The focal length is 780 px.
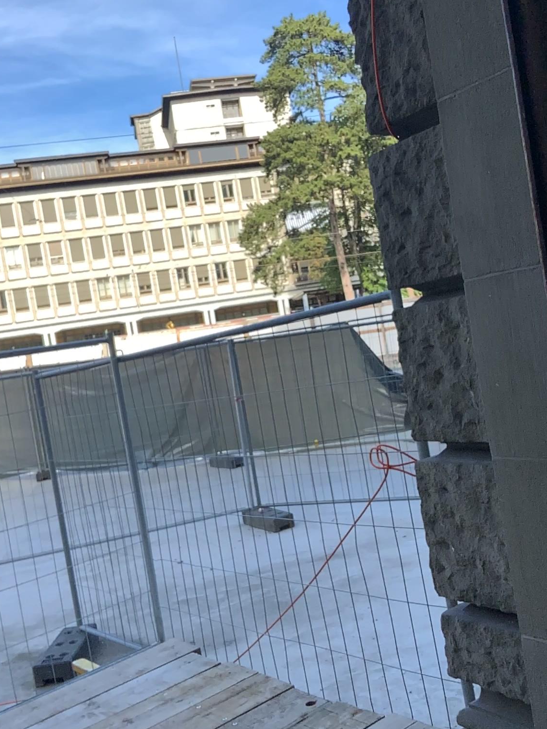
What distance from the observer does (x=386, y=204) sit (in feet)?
8.26

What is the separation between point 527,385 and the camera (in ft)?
6.69

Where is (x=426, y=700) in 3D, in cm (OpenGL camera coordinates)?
(76, -166, -384)

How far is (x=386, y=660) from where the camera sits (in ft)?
14.3

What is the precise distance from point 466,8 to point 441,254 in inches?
26.9

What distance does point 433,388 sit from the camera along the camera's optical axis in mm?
2444

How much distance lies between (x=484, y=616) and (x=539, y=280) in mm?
1082

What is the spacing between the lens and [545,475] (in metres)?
2.02

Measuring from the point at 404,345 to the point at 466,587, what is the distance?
787 mm

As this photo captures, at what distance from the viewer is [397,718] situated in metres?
3.33

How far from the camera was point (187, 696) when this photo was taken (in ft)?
11.9

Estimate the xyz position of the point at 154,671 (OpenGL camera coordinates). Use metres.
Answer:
(-0.60, -1.55, -3.97)

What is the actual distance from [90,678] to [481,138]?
3.35 m

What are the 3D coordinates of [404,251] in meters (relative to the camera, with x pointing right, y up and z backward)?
(0.42, 0.36, -2.46)

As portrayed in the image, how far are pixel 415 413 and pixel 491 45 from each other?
1.13m

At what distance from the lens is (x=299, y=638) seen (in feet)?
16.2

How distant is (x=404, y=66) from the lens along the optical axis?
227 cm
